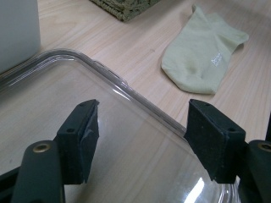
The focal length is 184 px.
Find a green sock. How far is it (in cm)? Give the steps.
Pixel: (201, 55)
Edges: (176, 38), (227, 68)
Span in pixels = sqrt((227 - 176)^2 + (68 - 38)^2) = 59 px
True span: about 7.6 cm
Distance = focal length * true span / span in pixels = 184 * 7.6 / 59 = 23.7 cm
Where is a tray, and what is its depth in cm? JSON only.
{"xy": [31, 96], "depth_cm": 14.6}
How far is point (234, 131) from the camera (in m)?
0.073
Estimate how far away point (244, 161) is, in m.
0.069
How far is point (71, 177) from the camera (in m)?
0.074
